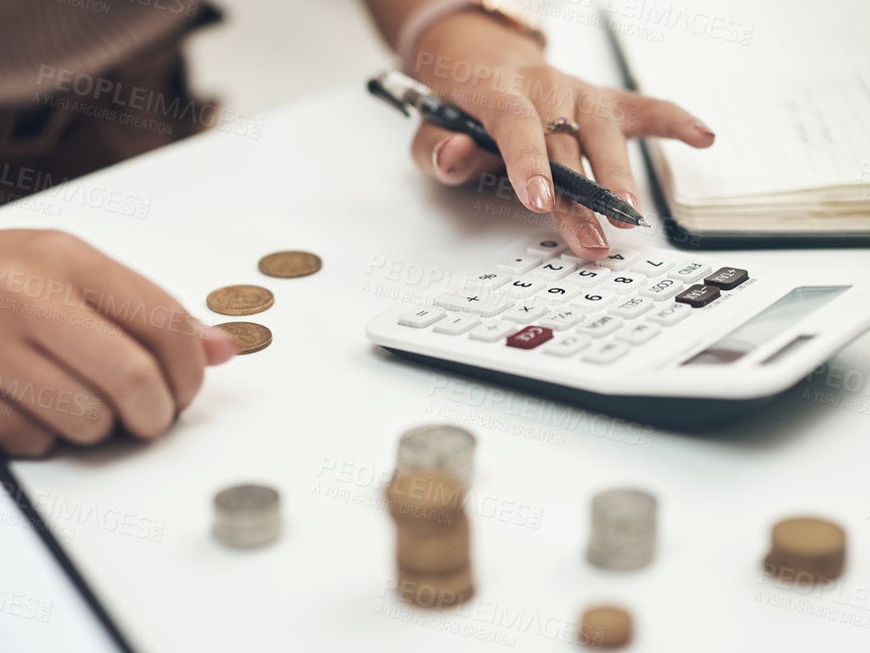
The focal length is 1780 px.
I need the actual distance from the white calculator near (640, 327) to the black pen near (474, 128), not the on-screen one.
Options: 7.8 cm | 38.3 cm | 13.3 cm | 22.5 cm
13.3 cm
I want to know how far the spot at (62, 19) is from the camera.
Options: 72.7 cm | 13.8 cm | 41.8 cm | 24.0 cm
72.7 cm
What's the depth to the white calculator near (640, 327)?
Options: 95.3 cm | 49.2 cm | 357.9 cm | 184.7 cm
49.2 cm
